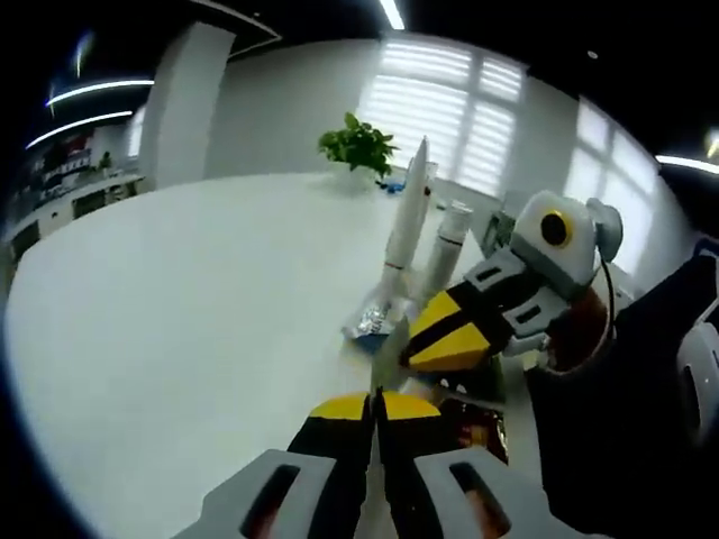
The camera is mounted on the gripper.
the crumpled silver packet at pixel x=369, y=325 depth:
21.8 centimeters
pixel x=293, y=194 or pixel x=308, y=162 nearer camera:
pixel x=293, y=194
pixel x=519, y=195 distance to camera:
193.5 centimeters
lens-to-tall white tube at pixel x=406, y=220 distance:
25.7 centimeters
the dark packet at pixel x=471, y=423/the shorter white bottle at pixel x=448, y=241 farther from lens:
the shorter white bottle
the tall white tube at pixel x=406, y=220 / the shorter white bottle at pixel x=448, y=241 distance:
5.4 centimeters
